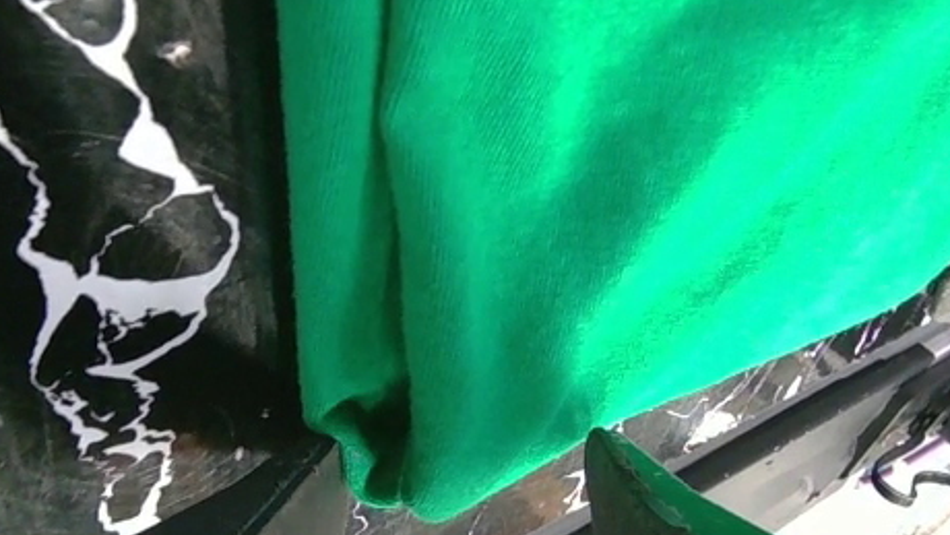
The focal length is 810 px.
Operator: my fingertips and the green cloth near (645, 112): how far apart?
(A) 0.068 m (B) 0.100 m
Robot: A
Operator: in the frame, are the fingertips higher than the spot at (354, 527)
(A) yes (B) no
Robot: A
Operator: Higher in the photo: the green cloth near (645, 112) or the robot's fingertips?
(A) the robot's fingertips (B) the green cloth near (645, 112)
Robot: B
